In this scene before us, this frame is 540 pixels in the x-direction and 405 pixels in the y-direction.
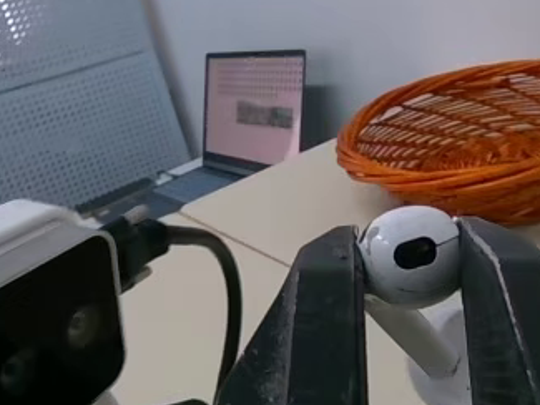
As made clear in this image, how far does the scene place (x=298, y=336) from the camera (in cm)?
7.1

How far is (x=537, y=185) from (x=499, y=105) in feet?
0.650

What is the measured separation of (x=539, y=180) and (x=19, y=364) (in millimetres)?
385

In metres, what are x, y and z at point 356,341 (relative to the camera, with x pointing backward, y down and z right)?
(-0.068, 0.015, 0.009)

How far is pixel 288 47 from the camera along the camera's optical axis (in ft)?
3.303

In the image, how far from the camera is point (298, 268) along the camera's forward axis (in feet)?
0.271

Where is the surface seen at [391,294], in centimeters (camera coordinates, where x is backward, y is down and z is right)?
(-9.7, 1.4, 1.8)

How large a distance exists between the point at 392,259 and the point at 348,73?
33.42 inches

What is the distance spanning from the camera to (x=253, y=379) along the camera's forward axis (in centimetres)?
6.9

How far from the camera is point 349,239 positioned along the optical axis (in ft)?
0.302

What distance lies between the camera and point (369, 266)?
9.6 cm

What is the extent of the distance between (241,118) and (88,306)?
0.849 m

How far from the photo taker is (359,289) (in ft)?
0.254

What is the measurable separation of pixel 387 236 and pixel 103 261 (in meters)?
0.085

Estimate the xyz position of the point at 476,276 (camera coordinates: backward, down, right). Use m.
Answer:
(-0.085, 0.010, 0.028)

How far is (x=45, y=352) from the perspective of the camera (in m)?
0.146

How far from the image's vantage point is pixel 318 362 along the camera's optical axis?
0.218 ft
